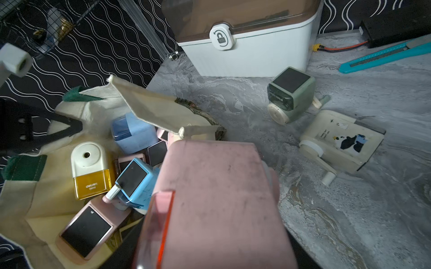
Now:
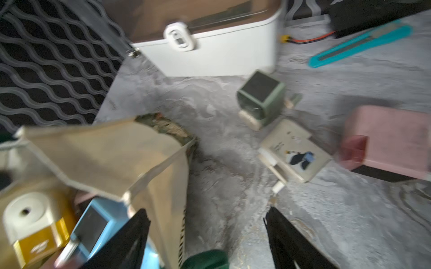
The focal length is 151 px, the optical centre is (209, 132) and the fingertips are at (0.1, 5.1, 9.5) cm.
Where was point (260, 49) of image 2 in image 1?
[292, 51]
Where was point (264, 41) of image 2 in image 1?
[298, 43]
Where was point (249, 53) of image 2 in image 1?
[281, 54]
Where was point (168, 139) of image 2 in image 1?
[202, 118]
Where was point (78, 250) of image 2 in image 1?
[121, 193]
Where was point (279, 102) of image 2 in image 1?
[308, 97]
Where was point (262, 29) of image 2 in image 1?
[297, 32]
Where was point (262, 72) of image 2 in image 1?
[294, 68]
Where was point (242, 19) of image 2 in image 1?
[280, 22]
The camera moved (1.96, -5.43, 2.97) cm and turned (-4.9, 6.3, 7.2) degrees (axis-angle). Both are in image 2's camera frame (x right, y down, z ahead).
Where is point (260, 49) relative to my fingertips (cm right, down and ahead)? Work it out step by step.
In image 1: (292, 51)
Lens distortion: small
With the camera's turn undone = (292, 51) rotated by (4.9, -6.3, -7.2) degrees = (264, 29)
Shift in y = 29 − 49 = -20 px
Pixels from centre = 29 − 132 = -103 px
Depth = (focal length × move down − pixels from centre × move ahead) ÷ shift = (151 × (-5.43) − (-103) × 2.97) ÷ (-20) = (-819.93 − (-305.91)) ÷ (-20) = -514.02 ÷ (-20) = 25.7 cm
Right of the camera ≈ 8.6 cm
Down from the camera ≈ -13.2 cm
From the fingertips = (right, down, depth) − fingertips = (8.6, -13.2, 25.7) − (0.1, 5.1, 9.5) = (8.5, -18.3, 16.2) cm
If I closed now, would that point be between the fingertips? no
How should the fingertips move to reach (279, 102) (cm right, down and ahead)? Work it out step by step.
In image 1: (308, 97)
Lens distortion: small
With the camera's turn undone = (308, 97) rotated by (4.9, -6.3, -7.2) degrees = (282, 75)
Shift in y = 75 − 102 = -27 px
Pixels from centre = 75 − 132 = -57 px
Depth = (focal length × move down − pixels from centre × move ahead) ÷ shift = (151 × (-5.43) − (-57) × 2.97) ÷ (-27) = (-819.93 − (-169.29)) ÷ (-27) = -650.64 ÷ (-27) = 24.1 cm
Right of the camera ≈ 11.1 cm
Down from the camera ≈ -4.5 cm
From the fingertips = (right, down, depth) − fingertips = (11.1, -4.5, 24.1) − (0.1, 5.1, 9.5) = (11.0, -9.6, 14.6) cm
If I closed now, would that point be between the fingertips? no
